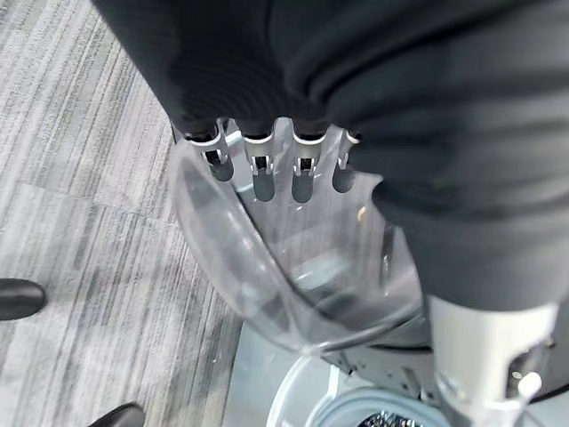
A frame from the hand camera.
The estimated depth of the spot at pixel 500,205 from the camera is 0.051 m.
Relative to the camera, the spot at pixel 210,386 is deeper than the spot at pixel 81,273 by 0.111 m.
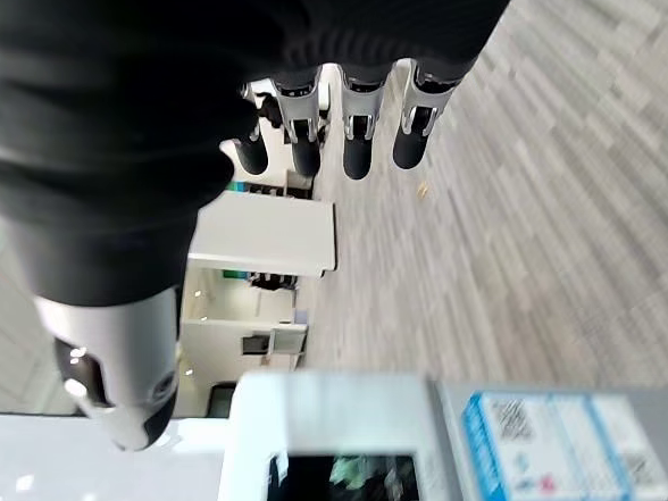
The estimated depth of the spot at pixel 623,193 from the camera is 0.805 m.
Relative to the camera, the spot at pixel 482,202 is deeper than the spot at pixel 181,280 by 1.232 m.
